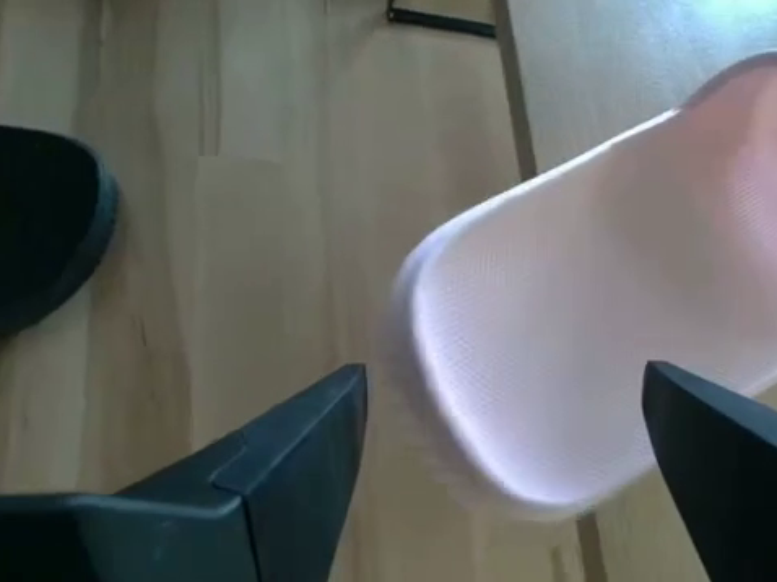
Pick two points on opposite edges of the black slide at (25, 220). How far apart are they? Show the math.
Physical size ≈ 8.9 cm
Opposite edges: (25, 129), (25, 327)
Size in pixels = 327 − 129 = 198 px
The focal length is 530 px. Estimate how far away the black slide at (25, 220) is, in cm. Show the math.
Depth = focal length × physical size / size in pixels = 530 × 8.9 / 198 = 23.8 cm
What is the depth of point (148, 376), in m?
0.241
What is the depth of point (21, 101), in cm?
25.2
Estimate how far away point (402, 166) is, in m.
0.320
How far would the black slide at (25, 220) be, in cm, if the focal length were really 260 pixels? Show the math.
Depth = focal length × physical size / size in pixels = 260 × 8.9 / 198 = 11.7 cm
